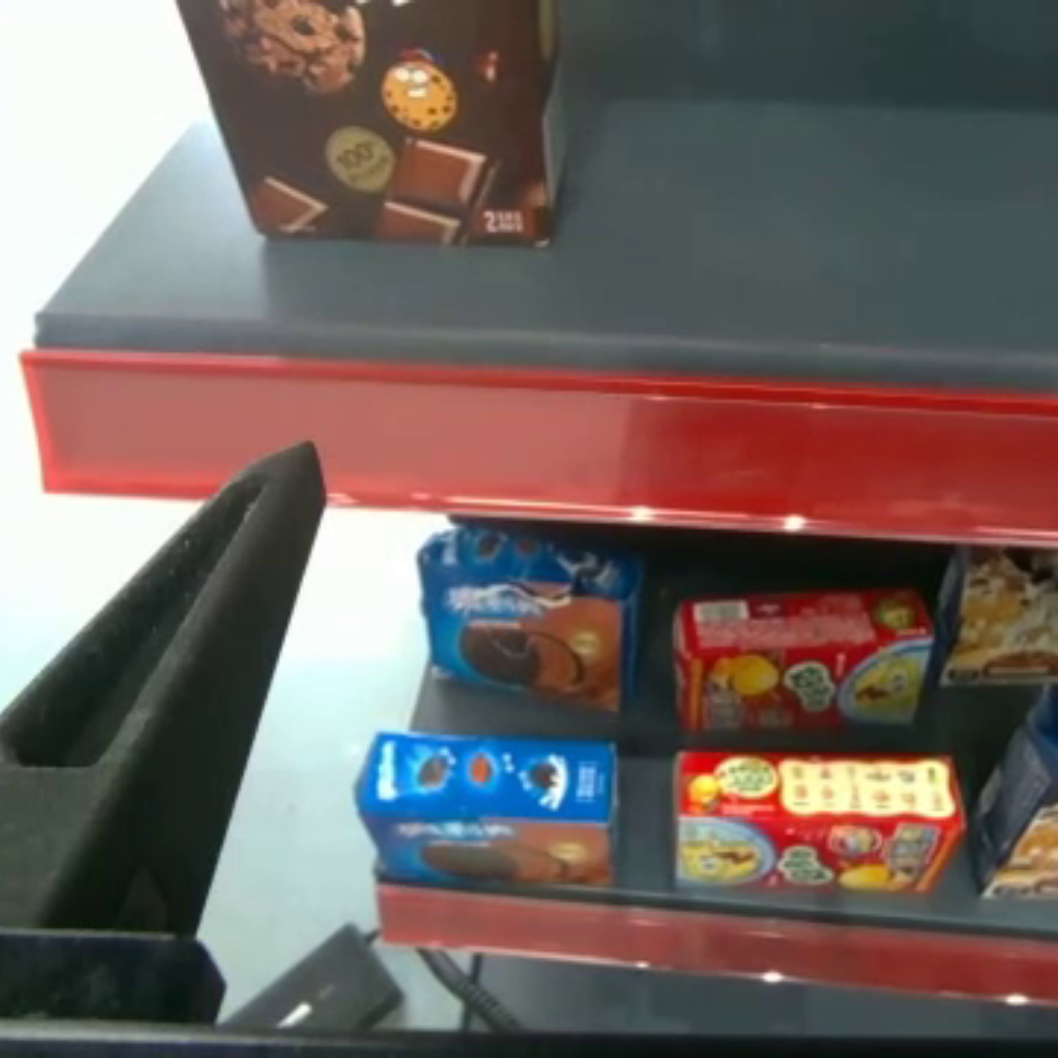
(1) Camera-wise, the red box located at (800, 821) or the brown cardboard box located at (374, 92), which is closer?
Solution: The brown cardboard box, by the look of it.
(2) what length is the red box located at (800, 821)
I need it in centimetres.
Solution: Somewhere around 14.4 centimetres.
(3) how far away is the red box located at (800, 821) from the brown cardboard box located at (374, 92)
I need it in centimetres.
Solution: My estimate is 39.3 centimetres.
